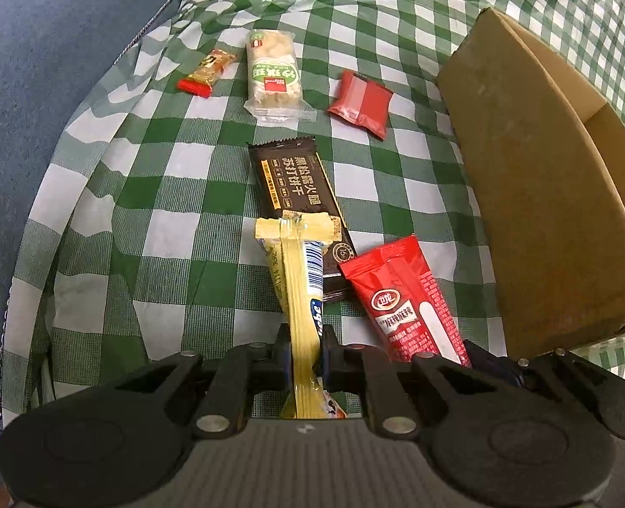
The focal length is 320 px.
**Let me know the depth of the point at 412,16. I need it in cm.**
35.0 cm, roughly.

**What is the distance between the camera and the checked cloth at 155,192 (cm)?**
It's roughly 18.5 cm from the lens.

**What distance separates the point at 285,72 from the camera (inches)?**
Maybe 9.0 in.

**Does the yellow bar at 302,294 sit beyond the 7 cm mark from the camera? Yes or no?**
Yes.

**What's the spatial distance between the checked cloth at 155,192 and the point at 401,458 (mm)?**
It's about 197 mm.

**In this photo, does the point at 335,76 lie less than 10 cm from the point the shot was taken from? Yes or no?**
No.

